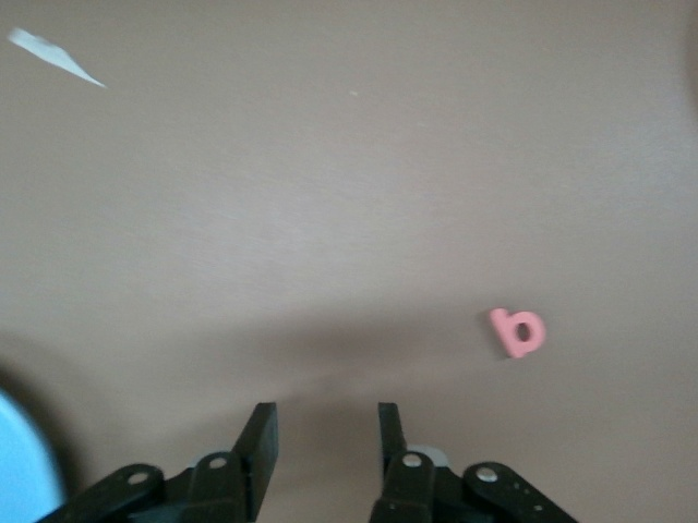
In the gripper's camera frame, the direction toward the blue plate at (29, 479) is down.
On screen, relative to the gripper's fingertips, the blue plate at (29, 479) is lower.
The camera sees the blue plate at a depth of 0.22 metres.
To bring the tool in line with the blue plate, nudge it left.
